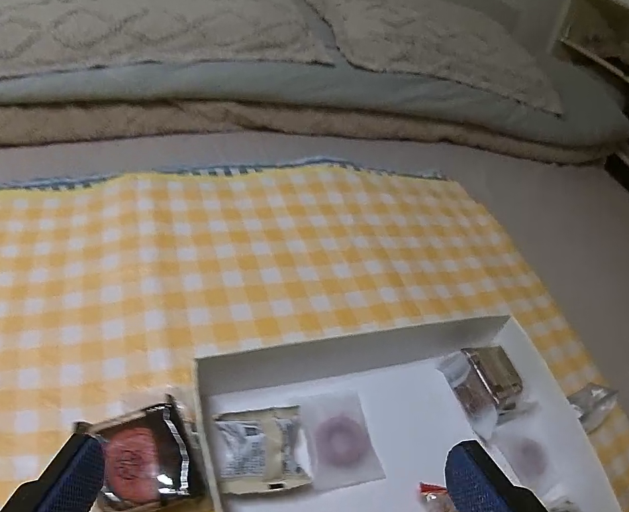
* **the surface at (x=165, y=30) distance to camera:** 61 cm
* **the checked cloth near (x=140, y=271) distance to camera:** 37 cm
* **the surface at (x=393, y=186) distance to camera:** 58 cm
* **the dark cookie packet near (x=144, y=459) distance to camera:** 22 cm
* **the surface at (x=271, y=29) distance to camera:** 69 cm
